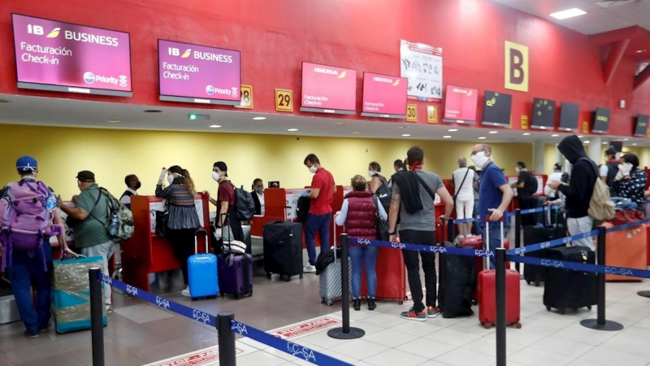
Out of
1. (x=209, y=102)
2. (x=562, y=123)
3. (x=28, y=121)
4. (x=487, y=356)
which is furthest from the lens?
(x=562, y=123)

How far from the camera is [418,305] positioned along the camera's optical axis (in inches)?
187

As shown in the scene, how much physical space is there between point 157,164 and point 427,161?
8549 mm

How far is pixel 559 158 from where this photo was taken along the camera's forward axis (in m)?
18.1

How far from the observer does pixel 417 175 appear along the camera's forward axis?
4.69m

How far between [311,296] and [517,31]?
28.0ft

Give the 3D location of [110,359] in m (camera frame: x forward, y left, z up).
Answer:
(3.97, 1.73, -1.42)

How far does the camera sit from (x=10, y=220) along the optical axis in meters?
4.40

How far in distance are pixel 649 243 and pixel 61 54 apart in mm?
7698

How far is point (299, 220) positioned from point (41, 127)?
16.2 feet

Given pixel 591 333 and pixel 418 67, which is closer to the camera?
pixel 591 333

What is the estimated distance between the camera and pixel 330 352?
3.92 meters

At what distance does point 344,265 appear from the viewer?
4.15 m

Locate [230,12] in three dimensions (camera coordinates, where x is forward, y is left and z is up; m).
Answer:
(6.35, 1.22, 2.19)

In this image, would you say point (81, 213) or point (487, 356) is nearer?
point (487, 356)

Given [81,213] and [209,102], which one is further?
[209,102]

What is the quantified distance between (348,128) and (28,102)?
232 inches

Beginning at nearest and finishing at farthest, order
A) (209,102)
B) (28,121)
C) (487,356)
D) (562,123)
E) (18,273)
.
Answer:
(487,356), (18,273), (209,102), (28,121), (562,123)

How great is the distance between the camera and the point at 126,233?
535cm

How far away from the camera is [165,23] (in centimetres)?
576

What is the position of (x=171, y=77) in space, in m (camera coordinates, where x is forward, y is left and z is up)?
(5.70, 1.78, 1.22)

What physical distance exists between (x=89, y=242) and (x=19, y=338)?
1.09 metres

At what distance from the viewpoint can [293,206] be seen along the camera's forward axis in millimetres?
7270
